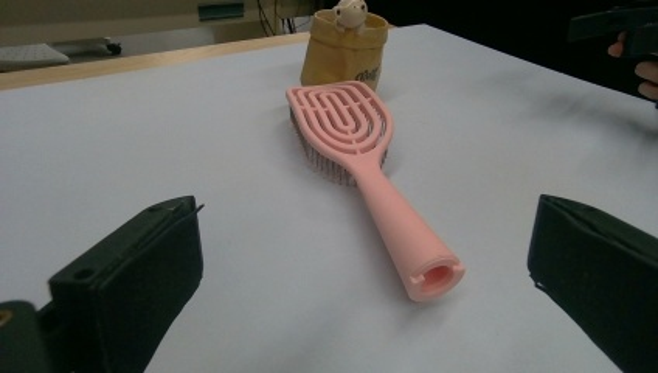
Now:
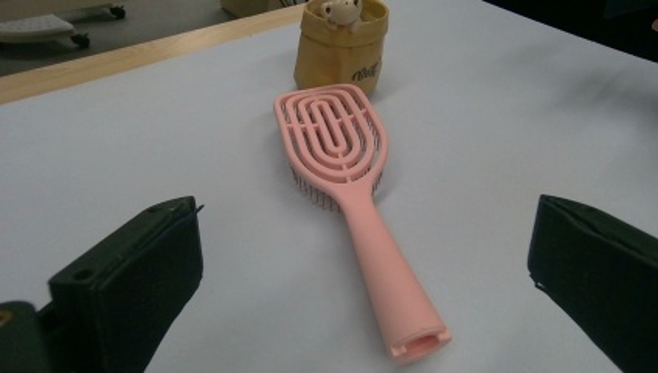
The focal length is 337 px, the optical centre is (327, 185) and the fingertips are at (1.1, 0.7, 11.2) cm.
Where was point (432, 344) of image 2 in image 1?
[445, 281]
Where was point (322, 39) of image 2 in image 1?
[330, 41]
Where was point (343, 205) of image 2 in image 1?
[354, 172]
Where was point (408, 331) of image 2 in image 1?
[425, 259]
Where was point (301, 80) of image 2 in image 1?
[308, 80]
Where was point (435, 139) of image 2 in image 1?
[431, 134]
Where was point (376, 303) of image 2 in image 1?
[391, 245]
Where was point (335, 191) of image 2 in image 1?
[346, 160]
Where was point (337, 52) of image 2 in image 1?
[343, 52]
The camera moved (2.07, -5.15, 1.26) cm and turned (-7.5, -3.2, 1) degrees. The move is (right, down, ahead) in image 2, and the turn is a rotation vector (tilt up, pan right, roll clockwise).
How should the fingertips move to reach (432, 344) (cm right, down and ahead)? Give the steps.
Same point in image 1: (445, 281)
Lens distortion: small
With the camera's turn undone = (445, 281) rotated by (7.5, 3.2, -1) degrees = (464, 234)
Shift in y = 234 - 344 = -110 px
Pixels from centre = 234 - 185 = 49 px
Depth = (focal length · move down - pixels from centre · move ahead) / shift = (337 · (-5.15) - 49 · 1.26) / (-110) = (-1735.55 - 61.74) / (-110) = -1797.29 / (-110) = 16.3 cm
Right of the camera = (x - centre x) · depth / focal length = (432 - 327) · 16.3 / 337 = 5.1 cm
Down from the camera = (y - centre y) · depth / focal length = (344 - 185) · 16.3 / 337 = 7.7 cm
From the fingertips = (right, down, depth) - fingertips = (5.1, 7.7, 16.3) - (1.1, 0.7, 11.2) = (4.0, 7.0, 5.1) cm
Would closing now pinch that exact spot? no
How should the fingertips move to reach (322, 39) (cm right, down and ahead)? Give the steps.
Same point in image 1: (330, 41)
Lens distortion: small
With the camera's turn undone = (330, 41) rotated by (7.5, 3.2, -1) degrees = (347, -15)
Shift in y = -15 - 39 = -54 px
Pixels from centre = -15 - 185 = -200 px
Depth = (focal length · move down - pixels from centre · move ahead) / shift = (337 · (-5.15) - (-200) · 1.26) / (-54) = (-1735.55 - (-252)) / (-54) = -1483.55 / (-54) = 27.5 cm
Right of the camera = (x - centre x) · depth / focal length = (322 - 327) · 27.5 / 337 = -0.4 cm
Down from the camera = (y - centre y) · depth / focal length = (39 - 185) · 27.5 / 337 = -11.9 cm
From the fingertips = (right, down, depth) - fingertips = (-0.4, -11.9, 27.5) - (1.1, 0.7, 11.2) = (-1.5, -12.6, 16.3) cm
Would closing now pinch that exact spot? no
